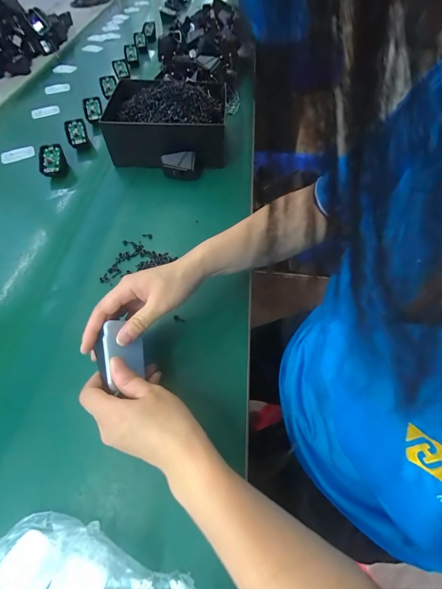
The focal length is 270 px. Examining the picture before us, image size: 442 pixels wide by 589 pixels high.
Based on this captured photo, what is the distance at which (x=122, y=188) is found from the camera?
0.539 metres

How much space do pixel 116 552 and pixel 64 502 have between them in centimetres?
6.7

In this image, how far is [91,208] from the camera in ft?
1.655

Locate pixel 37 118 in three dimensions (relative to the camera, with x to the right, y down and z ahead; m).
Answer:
(-0.487, -0.467, 0.710)

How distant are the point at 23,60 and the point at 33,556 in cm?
121.8

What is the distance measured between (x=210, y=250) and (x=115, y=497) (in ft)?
0.898

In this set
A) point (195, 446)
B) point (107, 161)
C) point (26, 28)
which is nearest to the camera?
point (195, 446)

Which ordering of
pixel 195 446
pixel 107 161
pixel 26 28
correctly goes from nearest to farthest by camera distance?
1. pixel 195 446
2. pixel 107 161
3. pixel 26 28

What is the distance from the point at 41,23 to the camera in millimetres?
938

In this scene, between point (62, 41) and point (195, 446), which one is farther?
point (62, 41)

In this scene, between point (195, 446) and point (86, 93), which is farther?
point (86, 93)

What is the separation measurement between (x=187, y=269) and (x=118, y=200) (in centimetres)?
32.3

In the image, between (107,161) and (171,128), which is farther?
(107,161)

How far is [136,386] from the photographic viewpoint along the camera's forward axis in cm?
24.5

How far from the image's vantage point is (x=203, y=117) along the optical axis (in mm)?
515

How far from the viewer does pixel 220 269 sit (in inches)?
12.79

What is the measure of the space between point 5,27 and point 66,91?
0.357 m

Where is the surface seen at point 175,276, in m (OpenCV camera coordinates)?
(-0.048, -0.019, 0.283)

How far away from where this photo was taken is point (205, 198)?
0.566 meters

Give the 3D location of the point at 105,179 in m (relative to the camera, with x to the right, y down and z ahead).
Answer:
(-0.240, -0.240, 0.557)

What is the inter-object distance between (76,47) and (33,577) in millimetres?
1409

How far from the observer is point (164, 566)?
0.232 metres

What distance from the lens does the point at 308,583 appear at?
188 mm
